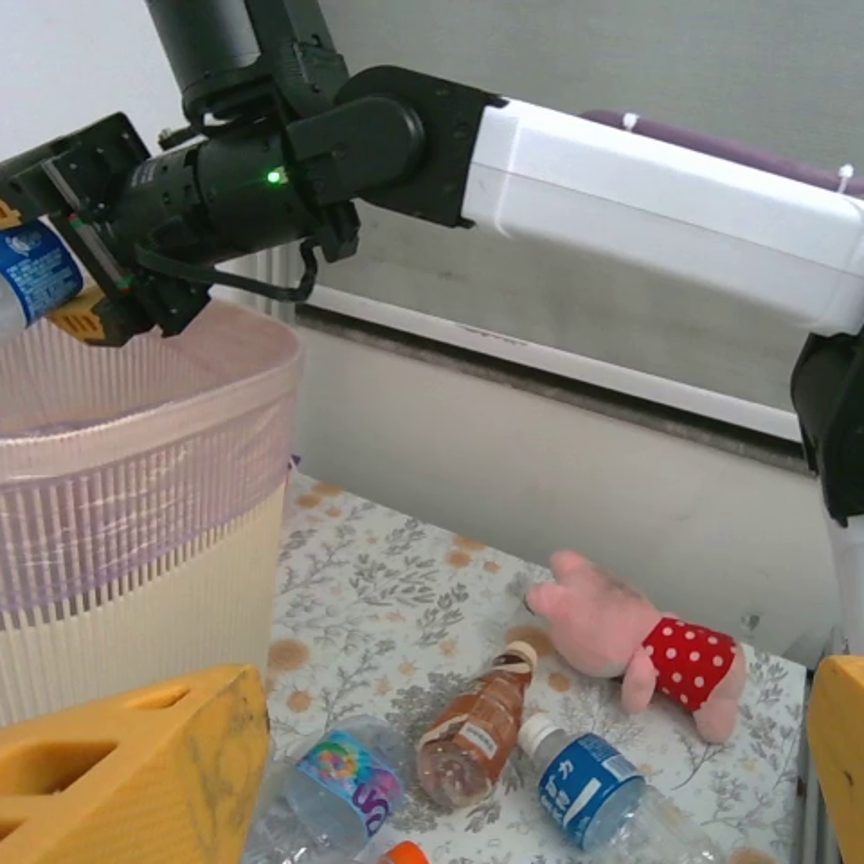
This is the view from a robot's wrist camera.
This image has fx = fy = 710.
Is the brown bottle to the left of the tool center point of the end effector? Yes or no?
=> Yes.
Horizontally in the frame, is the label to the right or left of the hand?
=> Left.
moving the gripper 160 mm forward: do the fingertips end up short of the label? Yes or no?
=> Yes.
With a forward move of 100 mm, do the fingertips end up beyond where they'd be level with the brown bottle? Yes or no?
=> No.
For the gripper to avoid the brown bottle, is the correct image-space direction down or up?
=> Up.
